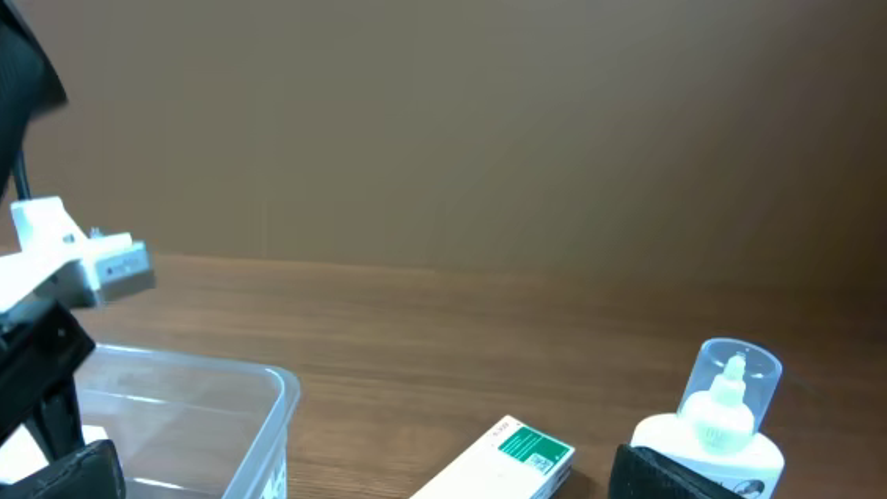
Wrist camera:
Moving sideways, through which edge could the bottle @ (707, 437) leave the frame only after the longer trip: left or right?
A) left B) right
A
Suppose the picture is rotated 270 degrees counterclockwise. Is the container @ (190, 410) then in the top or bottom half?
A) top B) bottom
A
